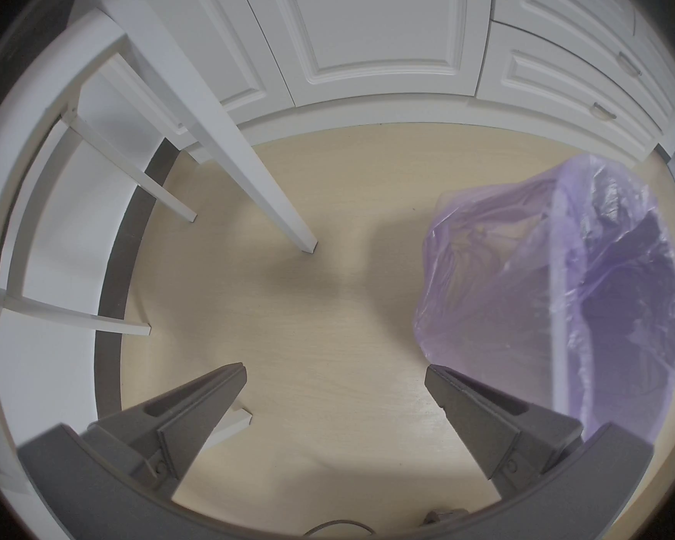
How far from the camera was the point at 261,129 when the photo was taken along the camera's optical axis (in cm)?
44.3

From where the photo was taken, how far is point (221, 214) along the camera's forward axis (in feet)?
1.44

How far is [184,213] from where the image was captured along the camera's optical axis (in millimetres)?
423

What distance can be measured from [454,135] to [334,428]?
63.6 cm

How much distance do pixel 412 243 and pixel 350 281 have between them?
12.3cm

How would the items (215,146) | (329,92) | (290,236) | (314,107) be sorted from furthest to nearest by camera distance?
1. (314,107)
2. (329,92)
3. (290,236)
4. (215,146)

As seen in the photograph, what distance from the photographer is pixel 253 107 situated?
14.34 inches

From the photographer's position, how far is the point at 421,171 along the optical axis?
0.36 meters

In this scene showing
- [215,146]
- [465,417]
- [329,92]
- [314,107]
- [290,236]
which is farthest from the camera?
[314,107]

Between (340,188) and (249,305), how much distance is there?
288 millimetres

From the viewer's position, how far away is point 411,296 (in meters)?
0.30

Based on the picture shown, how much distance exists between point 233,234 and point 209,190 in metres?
0.21

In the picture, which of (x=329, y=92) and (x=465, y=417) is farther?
(x=329, y=92)

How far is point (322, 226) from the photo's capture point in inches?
14.45

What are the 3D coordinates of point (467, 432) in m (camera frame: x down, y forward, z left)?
(0.065, 0.056, -0.052)

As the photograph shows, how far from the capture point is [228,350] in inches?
13.08

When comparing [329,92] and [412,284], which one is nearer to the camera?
[412,284]

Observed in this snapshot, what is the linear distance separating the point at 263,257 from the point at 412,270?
27.3 centimetres

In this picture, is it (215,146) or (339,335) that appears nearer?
(215,146)

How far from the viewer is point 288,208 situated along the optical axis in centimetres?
24.5

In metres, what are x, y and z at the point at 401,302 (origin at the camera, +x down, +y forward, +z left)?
(0.050, 0.298, -0.099)

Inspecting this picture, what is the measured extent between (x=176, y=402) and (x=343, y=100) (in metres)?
0.53

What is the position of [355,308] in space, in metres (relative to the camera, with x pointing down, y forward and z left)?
(0.061, 0.310, -0.028)
